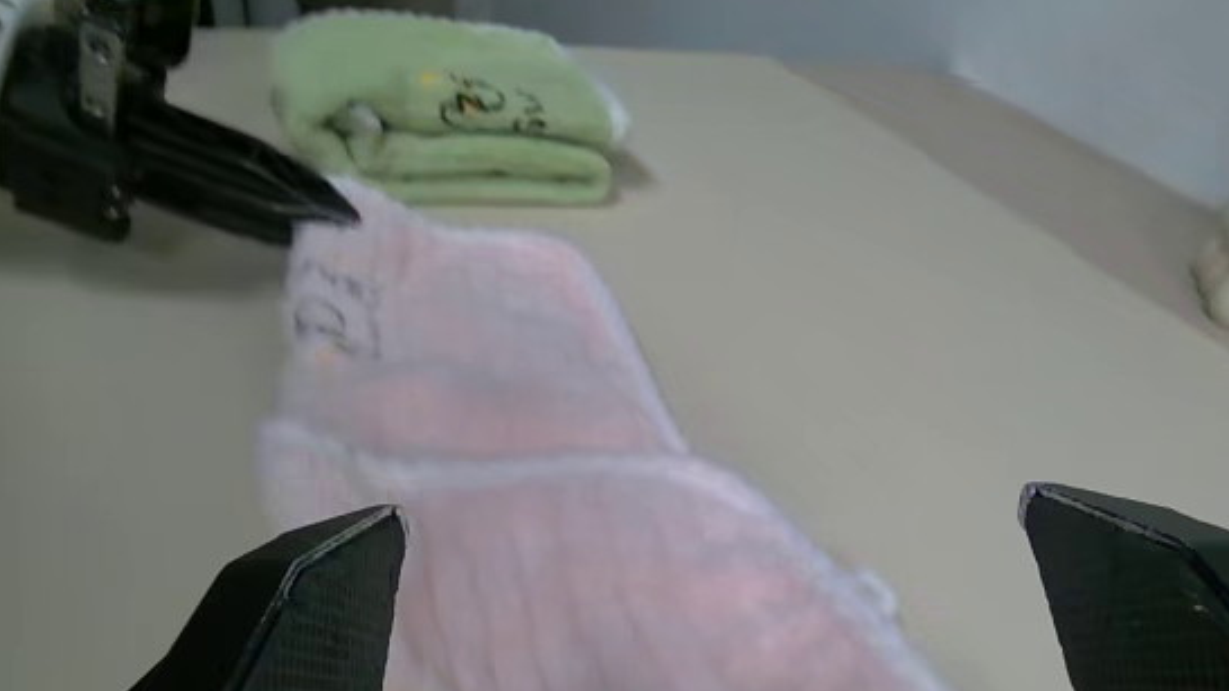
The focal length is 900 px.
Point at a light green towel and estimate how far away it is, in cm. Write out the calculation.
Location: (437, 109)
Edges: (275, 93), (622, 132)
Apparent span = sqrt((622 - 275)^2 + (132 - 93)^2) = 349 px
Real span: about 15.8 cm
Distance from the camera = focal length * real span / apparent span = 900 * 15.8 / 349 = 40.7 cm
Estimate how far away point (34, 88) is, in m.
0.263
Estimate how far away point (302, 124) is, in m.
0.374
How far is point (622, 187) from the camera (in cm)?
46.3
